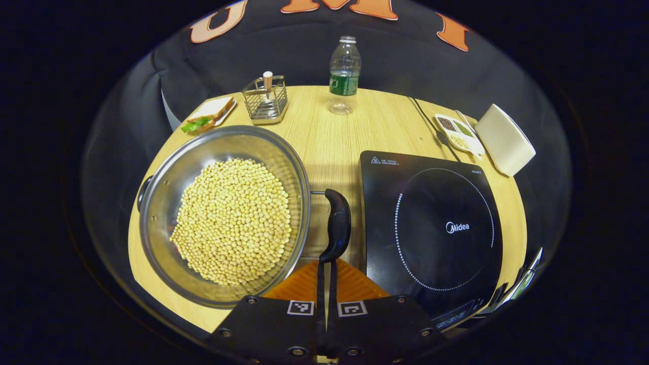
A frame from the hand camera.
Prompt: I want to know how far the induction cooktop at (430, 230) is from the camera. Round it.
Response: Somewhere near 15 centimeters.

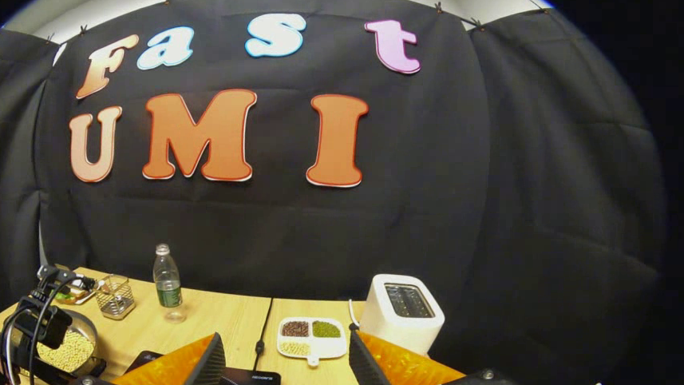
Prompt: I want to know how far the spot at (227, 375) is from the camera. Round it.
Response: Somewhere near 28 centimeters.

